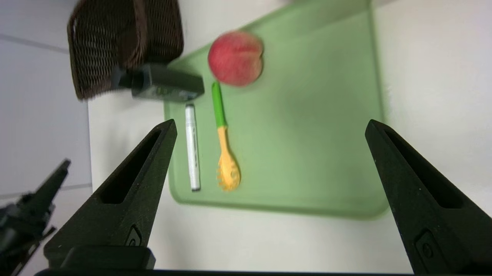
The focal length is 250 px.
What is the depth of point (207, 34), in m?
0.43
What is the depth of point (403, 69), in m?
0.25
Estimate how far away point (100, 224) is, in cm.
6.5
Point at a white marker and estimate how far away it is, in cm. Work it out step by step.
Location: (192, 143)
Edges: (189, 104), (195, 191)
Size in the image = sqrt((195 - 189)**2 + (191 - 104)**2) = 87 px
Physical size ~ 15.0 cm
Depth = focal length * physical size / size in the image = 250 * 15.0 / 87 = 43.1 cm
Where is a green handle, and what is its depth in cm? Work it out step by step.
Location: (221, 122)
Edges: (214, 82), (221, 126)
Size in the image = sqrt((221 - 214)**2 + (126 - 82)**2) = 45 px
Physical size ~ 7.3 cm
Depth = focal length * physical size / size in the image = 250 * 7.3 / 45 = 40.6 cm
